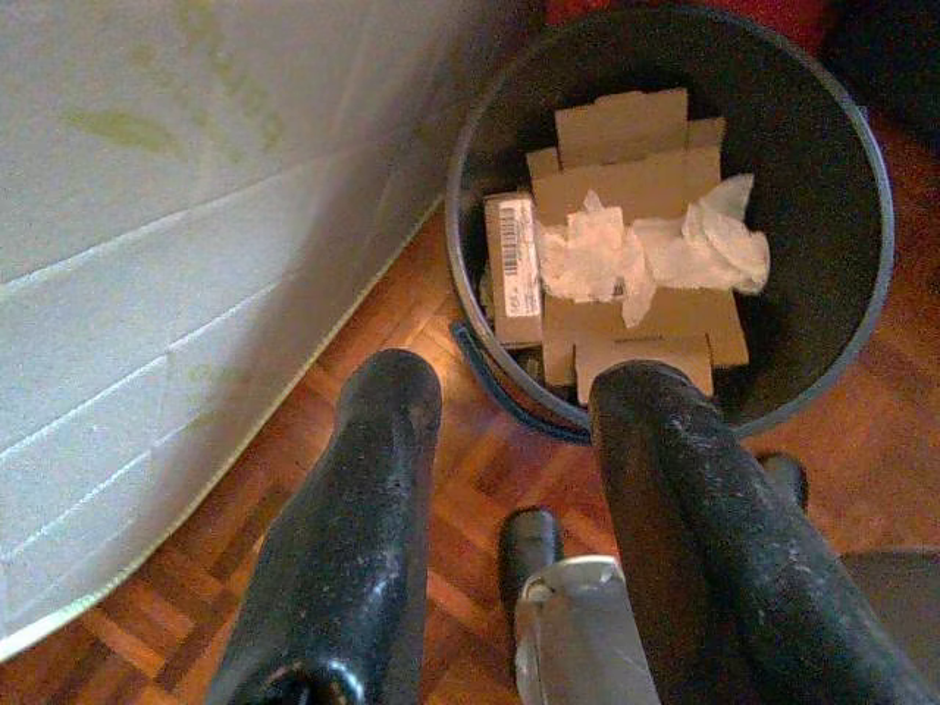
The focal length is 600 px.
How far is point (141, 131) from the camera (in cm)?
24.3
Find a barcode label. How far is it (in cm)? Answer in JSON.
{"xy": [514, 265], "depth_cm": 50.6}
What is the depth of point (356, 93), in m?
0.36
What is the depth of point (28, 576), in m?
0.44
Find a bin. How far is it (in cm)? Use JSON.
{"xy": [852, 190], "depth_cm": 41.3}
